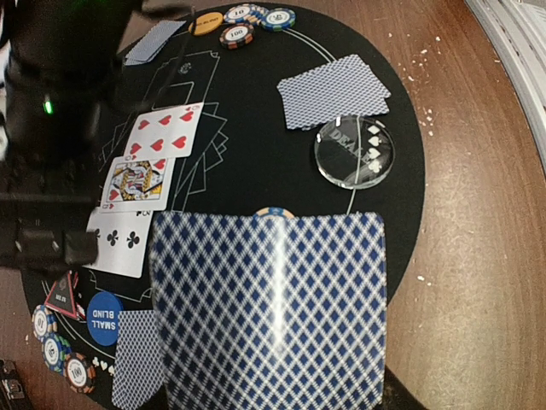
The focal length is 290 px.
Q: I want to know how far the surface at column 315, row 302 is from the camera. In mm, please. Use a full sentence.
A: The camera is separated from the surface at column 315, row 302 by 64 millimetres.
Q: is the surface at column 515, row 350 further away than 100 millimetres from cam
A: Yes.
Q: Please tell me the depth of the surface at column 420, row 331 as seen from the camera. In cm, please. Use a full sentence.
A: The surface at column 420, row 331 is at a depth of 16.2 centimetres.
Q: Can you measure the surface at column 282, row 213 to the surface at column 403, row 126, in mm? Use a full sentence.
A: A string stretched from the surface at column 282, row 213 to the surface at column 403, row 126 would measure 119 millimetres.
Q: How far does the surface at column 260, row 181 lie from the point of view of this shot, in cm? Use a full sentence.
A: In this image, the depth of the surface at column 260, row 181 is roughly 21.8 centimetres.
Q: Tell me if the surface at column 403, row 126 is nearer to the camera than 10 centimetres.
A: No.
